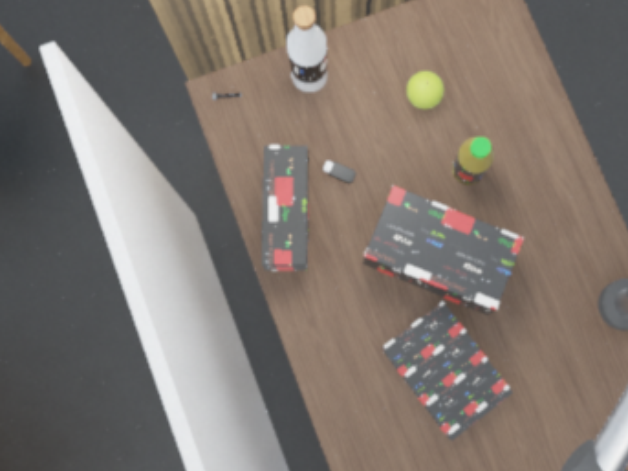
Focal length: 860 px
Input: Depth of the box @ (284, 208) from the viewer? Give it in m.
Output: Roughly 1.35m.
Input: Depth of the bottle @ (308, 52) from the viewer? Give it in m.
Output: Roughly 1.31m.
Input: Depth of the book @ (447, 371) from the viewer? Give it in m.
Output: Roughly 1.35m.
